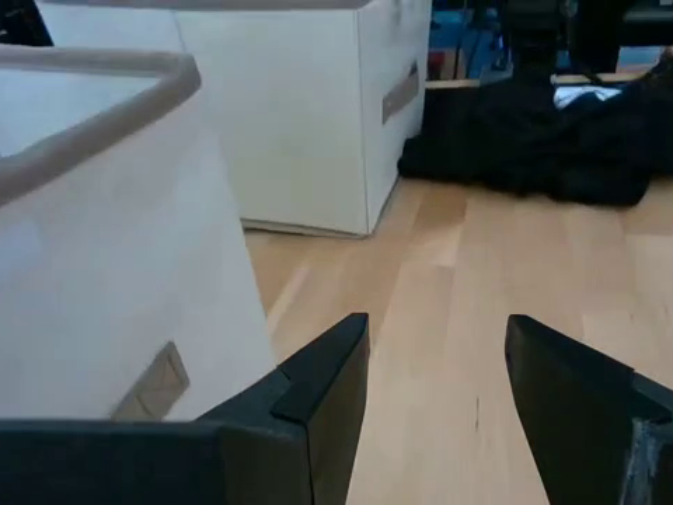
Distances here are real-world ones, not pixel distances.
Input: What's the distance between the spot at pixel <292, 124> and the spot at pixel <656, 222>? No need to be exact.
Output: 34 centimetres.
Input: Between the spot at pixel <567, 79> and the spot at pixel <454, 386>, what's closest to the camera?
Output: The spot at pixel <454, 386>.
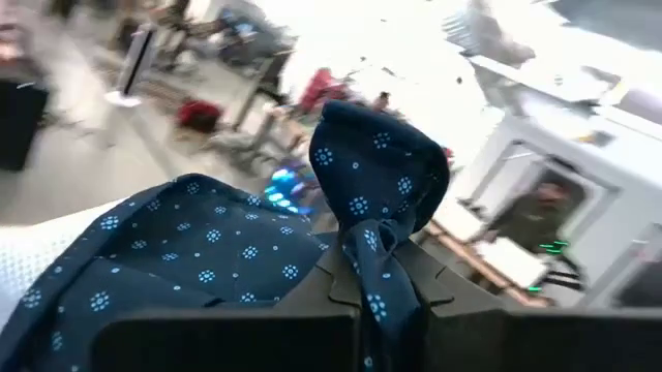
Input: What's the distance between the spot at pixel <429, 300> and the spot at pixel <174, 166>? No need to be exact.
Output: 310 centimetres.
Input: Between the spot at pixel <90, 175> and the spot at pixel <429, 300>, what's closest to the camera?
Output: The spot at pixel <429, 300>.
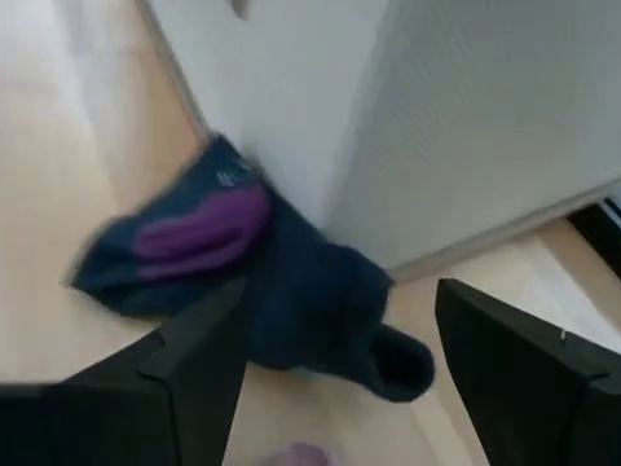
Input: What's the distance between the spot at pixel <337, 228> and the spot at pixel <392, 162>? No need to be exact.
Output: 3 centimetres.
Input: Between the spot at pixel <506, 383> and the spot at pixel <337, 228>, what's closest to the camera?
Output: The spot at pixel <506, 383>.
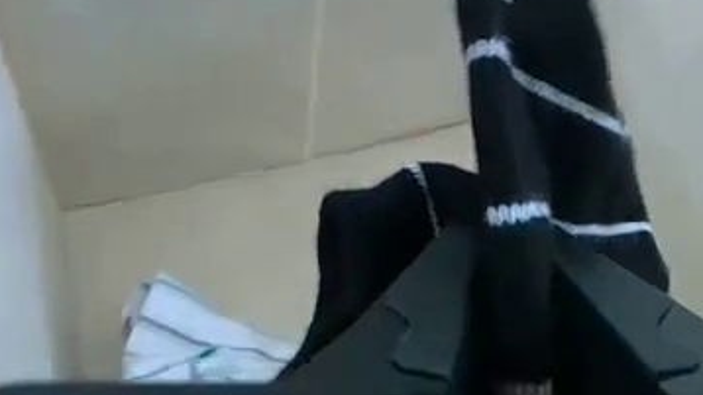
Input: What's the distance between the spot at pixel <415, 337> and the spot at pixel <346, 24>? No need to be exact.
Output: 26 centimetres.
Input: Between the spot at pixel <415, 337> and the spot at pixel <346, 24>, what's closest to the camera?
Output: The spot at pixel <415, 337>.
